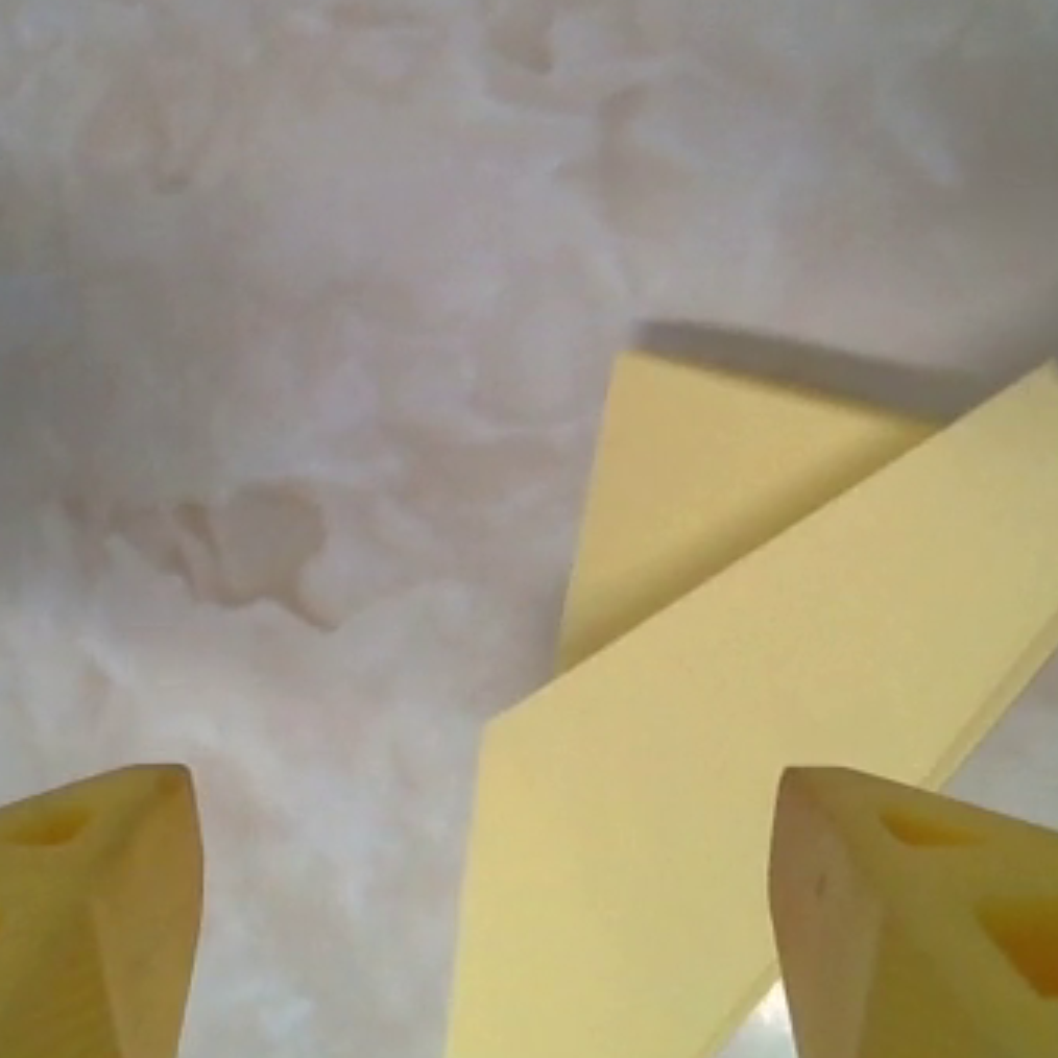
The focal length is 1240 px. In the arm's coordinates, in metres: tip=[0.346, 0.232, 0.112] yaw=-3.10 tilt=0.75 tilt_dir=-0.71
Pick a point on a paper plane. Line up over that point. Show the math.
Paper plane: at (793, 665)
Where the gripper would land: (848, 638)
Error right in the image ≈ -0.008 m
Error up in the image ≈ -0.005 m
Image right, in the arm's axes = (cos(yaw), sin(yaw)) = (cos(-3.10), sin(-3.10)) = (-0.999, -0.042)
Image up, in the arm's axes = (-sin(yaw), cos(yaw)) = (0.042, -0.999)
Move = error right · image right + error up · image up = -0.008 · (-0.999, -0.042) + (-0.005) · (0.042, -0.999) = (0.008, 0.005) m
Goal = tip + move = (0.346, 0.232) + (0.008, 0.005) = (0.354, 0.237) m
Distance to move = √(0.008² + 0.005²) = 0.009 m
Lined up already (within 0.02 m)? 0.009 < 0.02, so yes
